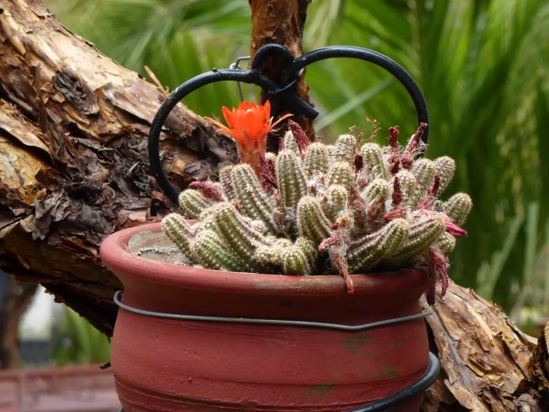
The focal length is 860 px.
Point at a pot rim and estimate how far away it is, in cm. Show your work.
Position in the image: (242, 279)
Edge pixels: (101, 260), (420, 286)
Apparent span = √((420 - 101)² + (286 - 260)²) = 320 px
Real span ≈ 16.7 cm
Depth = focal length · real span / apparent span = 860 · 16.7 / 320 = 44.9 cm
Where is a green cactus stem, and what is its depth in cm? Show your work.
Position in the image: (252, 195)
Edge pixels: (235, 165), (274, 233)
Apparent span = √((274 - 235)² + (233 - 165)²) = 78 px
Real span ≈ 4.6 cm
Depth = focal length · real span / apparent span = 860 · 4.6 / 78 = 50.7 cm
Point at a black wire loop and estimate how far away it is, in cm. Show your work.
Position in the image: (277, 91)
Edge pixels: (153, 120), (398, 65)
Apparent span = √((398 - 153)² + (120 - 65)²) = 251 px
Real span ≈ 16.6 cm
Depth = focal length · real span / apparent span = 860 · 16.6 / 251 = 56.9 cm
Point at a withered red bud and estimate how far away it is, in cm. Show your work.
Position in the image: (299, 137)
Edge pixels: (292, 120), (304, 157)
Apparent span = √((304 - 292)² + (157 - 120)²) = 39 px
Real span ≈ 2.4 cm
Depth = focal length · real span / apparent span = 860 · 2.4 / 39 = 52.9 cm
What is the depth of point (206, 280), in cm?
44.7
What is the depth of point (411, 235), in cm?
46.0
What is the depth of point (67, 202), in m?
0.609
